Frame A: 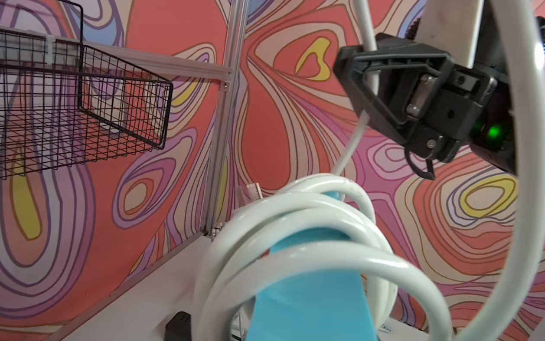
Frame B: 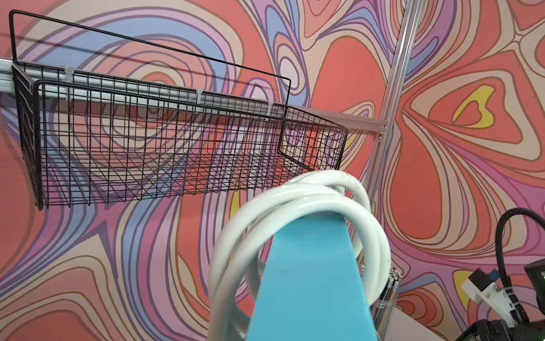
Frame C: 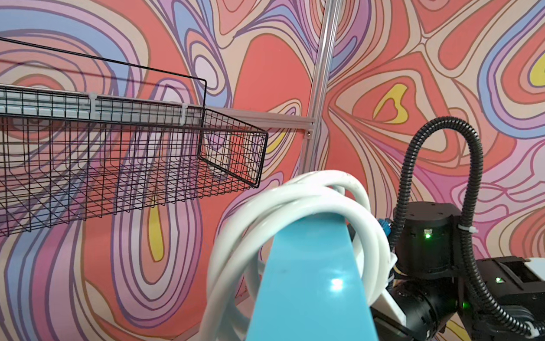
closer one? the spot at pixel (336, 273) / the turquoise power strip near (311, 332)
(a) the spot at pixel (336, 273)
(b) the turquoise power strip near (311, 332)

b

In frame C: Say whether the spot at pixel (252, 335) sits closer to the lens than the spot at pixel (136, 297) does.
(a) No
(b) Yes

b

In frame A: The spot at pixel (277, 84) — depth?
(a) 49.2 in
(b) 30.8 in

b

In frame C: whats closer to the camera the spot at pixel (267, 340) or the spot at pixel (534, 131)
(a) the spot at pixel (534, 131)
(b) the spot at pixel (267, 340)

b

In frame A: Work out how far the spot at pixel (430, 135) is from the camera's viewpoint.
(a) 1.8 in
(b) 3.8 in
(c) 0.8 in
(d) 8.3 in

d

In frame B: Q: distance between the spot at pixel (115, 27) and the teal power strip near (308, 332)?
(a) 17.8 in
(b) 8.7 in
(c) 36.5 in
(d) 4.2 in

a

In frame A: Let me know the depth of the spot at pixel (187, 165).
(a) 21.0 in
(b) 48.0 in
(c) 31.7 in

c

